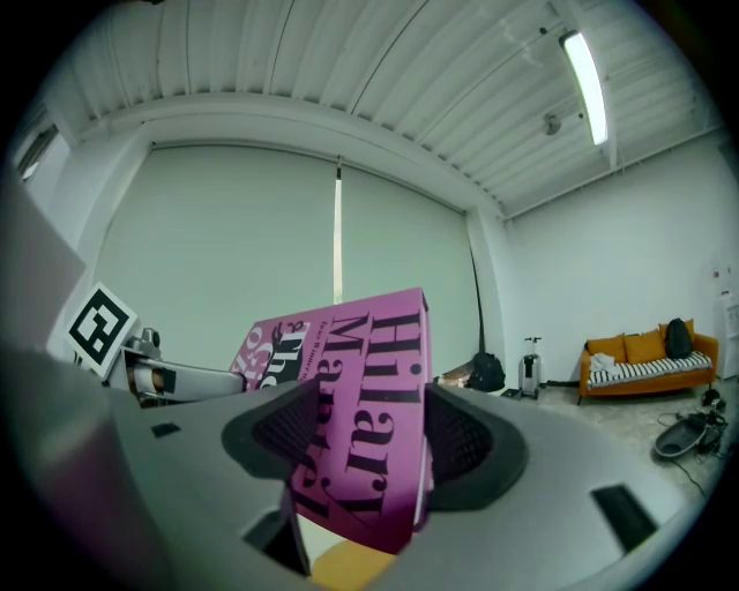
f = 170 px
Say whether the book at pixel x=358, y=393 is located less than 0.048 meters from the camera that shot this. Write 1 for yes and 0 for no.
=> 0
Which is the more distant of point x=314, y=344 and point x=222, y=284?
=> point x=222, y=284
How far is point x=525, y=358 from where the picture was taken?
=> approx. 1.790 meters
is point x=355, y=411 nearer to camera compared to point x=387, y=218
Write 1 for yes and 0 for no.
=> 1
What distance is there between point x=387, y=218 and the book at pixel x=358, y=393?
=> approx. 1.504 meters
What's the depth of point x=351, y=231 in this frame?
=> approx. 1.211 meters
Tell me the distance from the camera to point x=244, y=229.
=> approx. 0.866 meters
